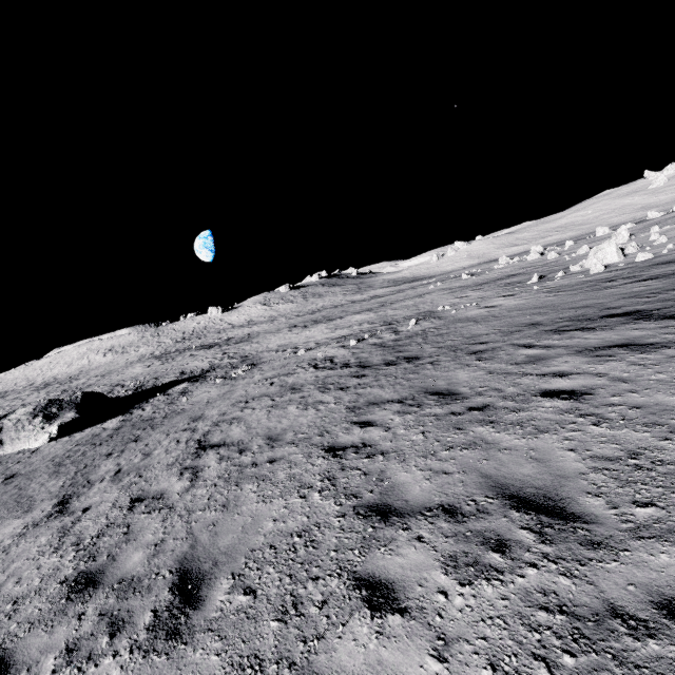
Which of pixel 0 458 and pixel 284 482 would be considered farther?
pixel 0 458

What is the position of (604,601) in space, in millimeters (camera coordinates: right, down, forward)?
(2038, 2014, 2572)

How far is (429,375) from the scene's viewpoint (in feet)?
30.2

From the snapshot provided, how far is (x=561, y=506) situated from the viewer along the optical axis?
357cm

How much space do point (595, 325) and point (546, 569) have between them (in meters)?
8.73

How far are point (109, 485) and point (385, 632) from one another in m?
8.01

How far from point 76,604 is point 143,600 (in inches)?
42.0

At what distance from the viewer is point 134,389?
2597cm

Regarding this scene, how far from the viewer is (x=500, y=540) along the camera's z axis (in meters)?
3.38

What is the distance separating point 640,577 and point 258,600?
3.42 m

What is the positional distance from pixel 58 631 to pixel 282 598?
2779 millimetres

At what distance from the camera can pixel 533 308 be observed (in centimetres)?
1406

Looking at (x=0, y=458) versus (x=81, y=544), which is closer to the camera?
(x=81, y=544)

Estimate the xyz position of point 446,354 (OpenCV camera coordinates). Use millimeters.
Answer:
(3505, 559, 10836)

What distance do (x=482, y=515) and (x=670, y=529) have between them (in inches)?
61.6

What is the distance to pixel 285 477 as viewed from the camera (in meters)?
5.94

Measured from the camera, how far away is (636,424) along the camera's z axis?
4.57 m

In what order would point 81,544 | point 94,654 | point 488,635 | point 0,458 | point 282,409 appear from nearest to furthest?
point 488,635 < point 94,654 < point 81,544 < point 282,409 < point 0,458

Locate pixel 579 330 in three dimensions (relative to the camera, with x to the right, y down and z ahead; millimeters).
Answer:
(6707, -190, 9352)

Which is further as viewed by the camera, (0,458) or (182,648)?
(0,458)

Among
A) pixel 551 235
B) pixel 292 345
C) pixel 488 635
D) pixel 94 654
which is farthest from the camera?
pixel 551 235

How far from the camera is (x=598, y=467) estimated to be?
3.98 metres

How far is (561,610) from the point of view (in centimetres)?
260
